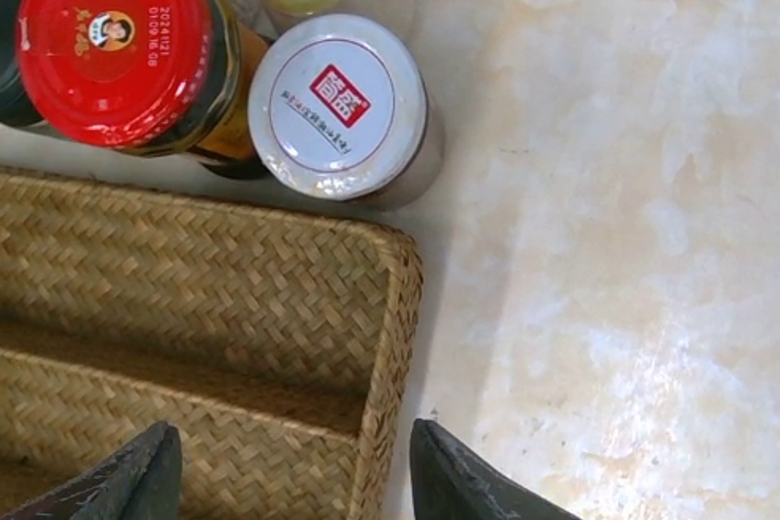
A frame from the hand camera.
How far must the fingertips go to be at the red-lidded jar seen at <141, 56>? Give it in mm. 130 mm
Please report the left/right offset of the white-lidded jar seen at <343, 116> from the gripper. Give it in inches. 0.6 in to the right
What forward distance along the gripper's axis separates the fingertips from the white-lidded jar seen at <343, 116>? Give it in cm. 12.7 cm
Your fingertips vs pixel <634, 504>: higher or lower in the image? higher
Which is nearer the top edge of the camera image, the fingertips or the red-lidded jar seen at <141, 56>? the red-lidded jar seen at <141, 56>
